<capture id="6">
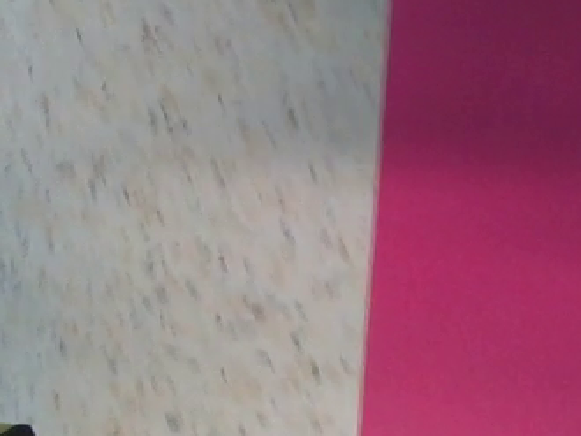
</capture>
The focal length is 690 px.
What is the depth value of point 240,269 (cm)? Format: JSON {"estimate_cm": 18.2}
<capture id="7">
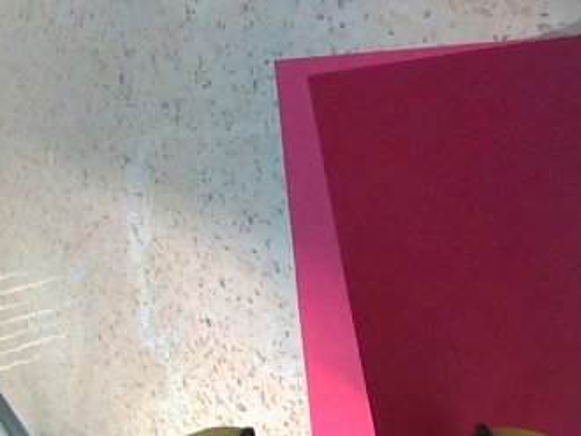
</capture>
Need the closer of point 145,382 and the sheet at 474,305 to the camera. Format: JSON {"estimate": "sheet at 474,305"}
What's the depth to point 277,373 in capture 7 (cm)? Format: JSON {"estimate_cm": 26.1}
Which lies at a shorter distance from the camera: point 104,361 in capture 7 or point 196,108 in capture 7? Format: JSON {"estimate": "point 196,108 in capture 7"}
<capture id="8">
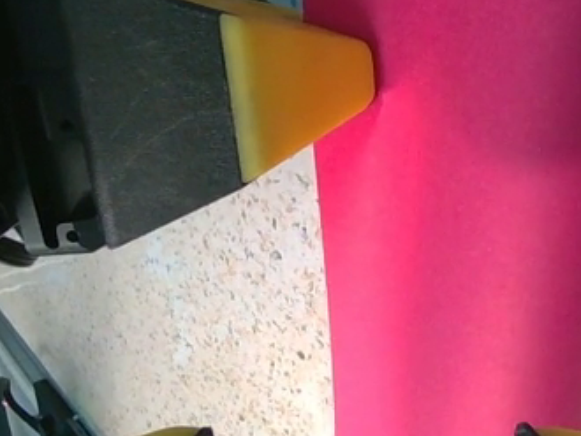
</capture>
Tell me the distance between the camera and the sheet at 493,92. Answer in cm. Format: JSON {"estimate_cm": 13.0}
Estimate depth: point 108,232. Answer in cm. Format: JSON {"estimate_cm": 15.5}
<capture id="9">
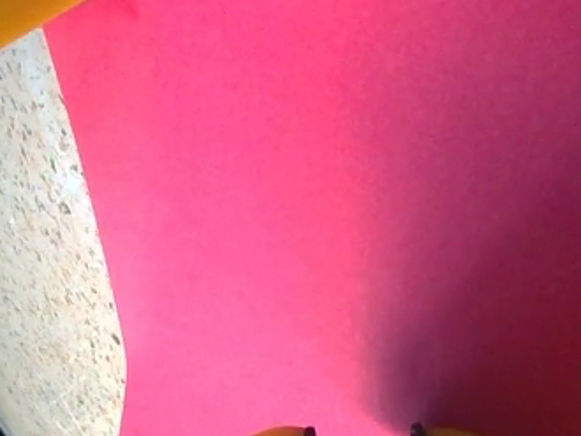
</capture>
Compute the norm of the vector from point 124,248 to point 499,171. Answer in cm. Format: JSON {"estimate_cm": 9.9}
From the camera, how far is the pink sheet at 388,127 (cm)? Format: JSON {"estimate_cm": 8.0}
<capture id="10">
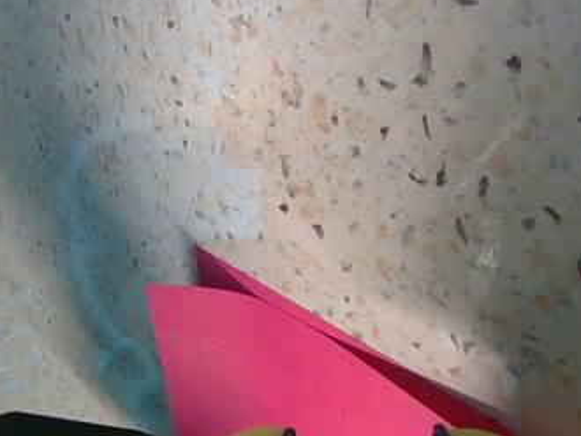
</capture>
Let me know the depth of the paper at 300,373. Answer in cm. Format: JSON {"estimate_cm": 13.1}
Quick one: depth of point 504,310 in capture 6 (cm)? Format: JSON {"estimate_cm": 15.7}
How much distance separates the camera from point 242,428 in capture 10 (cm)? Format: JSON {"estimate_cm": 15.8}
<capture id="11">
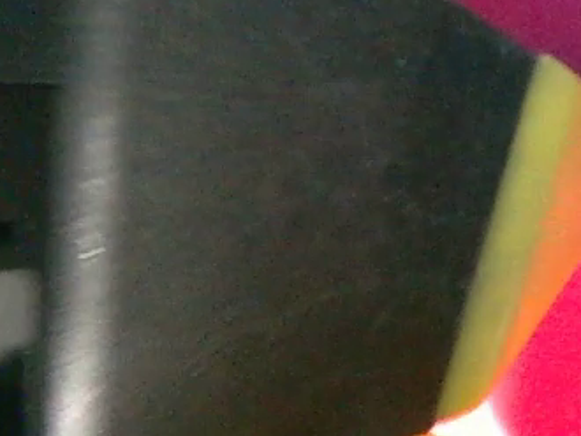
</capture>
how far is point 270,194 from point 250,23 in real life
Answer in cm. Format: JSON {"estimate_cm": 1.2}
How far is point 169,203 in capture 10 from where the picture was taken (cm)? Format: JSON {"estimate_cm": 15.0}
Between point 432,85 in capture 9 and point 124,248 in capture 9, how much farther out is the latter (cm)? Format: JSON {"estimate_cm": 7.8}
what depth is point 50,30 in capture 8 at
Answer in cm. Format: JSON {"estimate_cm": 14.4}
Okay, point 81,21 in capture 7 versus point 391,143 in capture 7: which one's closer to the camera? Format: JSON {"estimate": "point 391,143 in capture 7"}
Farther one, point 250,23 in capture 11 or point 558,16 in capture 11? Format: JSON {"estimate": "point 558,16 in capture 11"}
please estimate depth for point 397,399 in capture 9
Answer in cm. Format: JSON {"estimate_cm": 9.8}
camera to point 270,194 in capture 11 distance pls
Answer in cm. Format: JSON {"estimate_cm": 5.1}
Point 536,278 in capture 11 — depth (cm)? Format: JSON {"estimate_cm": 6.2}
